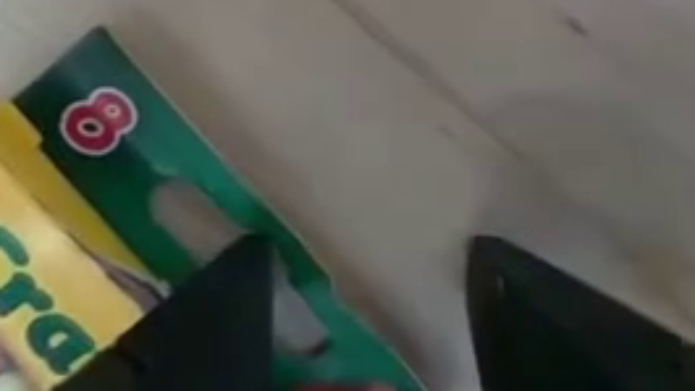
Is the spot at pixel <583, 318> farther from the camera than the spot at pixel <192, 234>, or is it the other way around? The spot at pixel <192, 234>.
Is the spot at pixel <392, 271> at a shallower depth than the spot at pixel <184, 387>? Write 1 for yes and 0 for no. 0
Give me the range from the camera to the spot at pixel <384, 22>. Roughly is fine. About 10 cm.
At what distance from the camera does the spot at pixel <591, 253> appear? Roughly is fine. About 11 cm.
Is the separation between the spot at pixel <357, 122> and the camera under 5 cm? Write 1 for yes and 0 for no. 0
